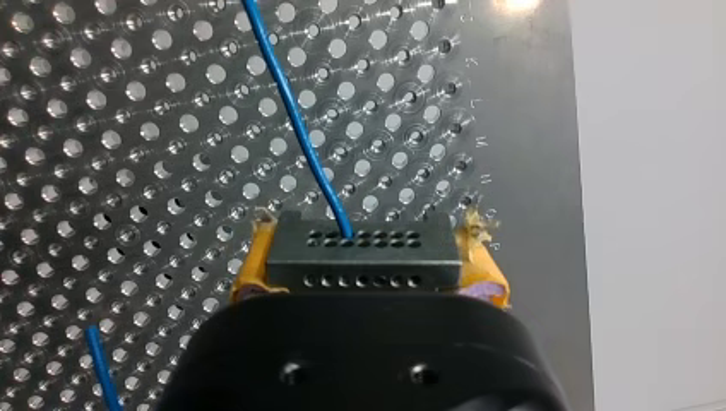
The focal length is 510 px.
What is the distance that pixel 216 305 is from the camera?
0.29 meters

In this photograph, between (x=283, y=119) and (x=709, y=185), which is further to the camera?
(x=709, y=185)

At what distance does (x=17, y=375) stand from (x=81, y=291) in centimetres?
7.3

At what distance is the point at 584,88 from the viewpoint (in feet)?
0.86

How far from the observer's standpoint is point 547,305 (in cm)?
29.8

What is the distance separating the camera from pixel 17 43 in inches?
9.48

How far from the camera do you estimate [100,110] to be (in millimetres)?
252

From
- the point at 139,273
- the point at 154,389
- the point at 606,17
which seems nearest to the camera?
the point at 606,17

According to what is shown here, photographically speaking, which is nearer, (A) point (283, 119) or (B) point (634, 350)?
(A) point (283, 119)

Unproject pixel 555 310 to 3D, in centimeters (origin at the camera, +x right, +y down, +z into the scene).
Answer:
(11.3, 5.8, 30.0)

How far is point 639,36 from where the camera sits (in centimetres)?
25.6

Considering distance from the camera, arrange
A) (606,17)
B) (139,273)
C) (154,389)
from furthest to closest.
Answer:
(154,389)
(139,273)
(606,17)

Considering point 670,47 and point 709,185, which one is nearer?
point 670,47

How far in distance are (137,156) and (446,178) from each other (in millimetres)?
159

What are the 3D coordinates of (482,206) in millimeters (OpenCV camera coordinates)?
(65, -3, 277)

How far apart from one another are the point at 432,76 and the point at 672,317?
0.21m

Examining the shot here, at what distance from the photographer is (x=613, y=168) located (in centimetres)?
27.9

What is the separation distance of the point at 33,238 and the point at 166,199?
0.08m

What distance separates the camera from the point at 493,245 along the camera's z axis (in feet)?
0.93

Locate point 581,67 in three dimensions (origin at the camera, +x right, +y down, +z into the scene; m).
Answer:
(0.111, -0.072, 0.259)

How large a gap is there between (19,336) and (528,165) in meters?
0.30

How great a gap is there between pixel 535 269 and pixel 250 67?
18.8cm

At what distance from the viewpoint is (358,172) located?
0.878 feet
